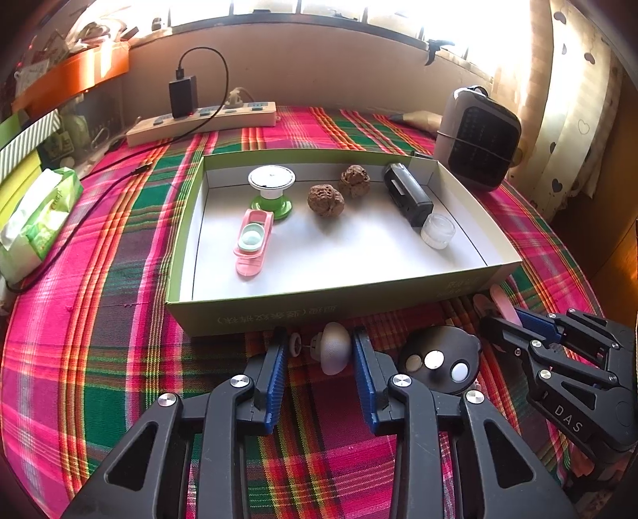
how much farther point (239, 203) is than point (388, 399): 11.9 centimeters
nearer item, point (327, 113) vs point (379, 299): point (379, 299)
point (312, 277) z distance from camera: 15.5 centimeters
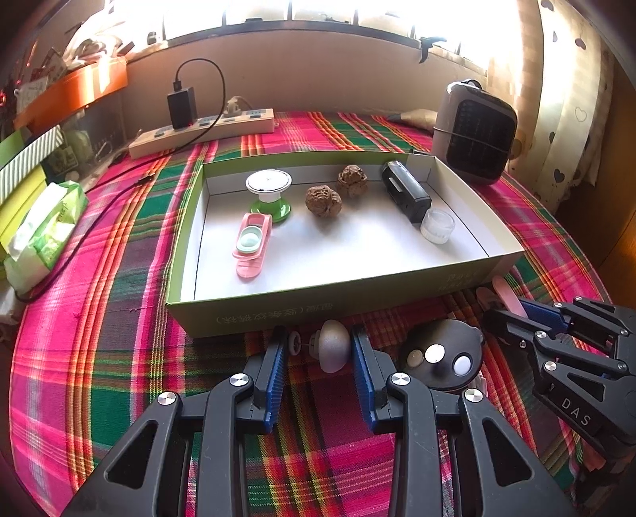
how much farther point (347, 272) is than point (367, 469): 7.4 centimeters
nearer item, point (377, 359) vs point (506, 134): point (377, 359)
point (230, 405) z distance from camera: 6.4 centimeters
